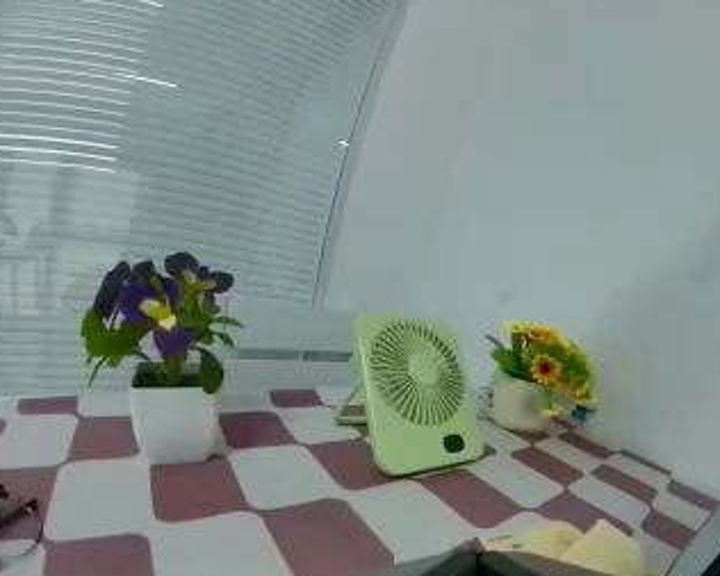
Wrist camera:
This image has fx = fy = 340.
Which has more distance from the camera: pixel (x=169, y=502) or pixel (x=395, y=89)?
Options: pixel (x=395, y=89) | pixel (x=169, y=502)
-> pixel (x=395, y=89)
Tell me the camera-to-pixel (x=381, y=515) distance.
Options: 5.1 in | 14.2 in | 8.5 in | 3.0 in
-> 8.5 in
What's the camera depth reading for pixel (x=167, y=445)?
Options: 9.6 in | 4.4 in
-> 9.6 in
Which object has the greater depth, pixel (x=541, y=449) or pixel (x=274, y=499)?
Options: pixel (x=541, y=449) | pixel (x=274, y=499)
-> pixel (x=541, y=449)
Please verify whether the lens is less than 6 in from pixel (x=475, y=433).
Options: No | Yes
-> No
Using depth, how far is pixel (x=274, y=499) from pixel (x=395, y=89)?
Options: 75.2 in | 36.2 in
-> 36.2 in
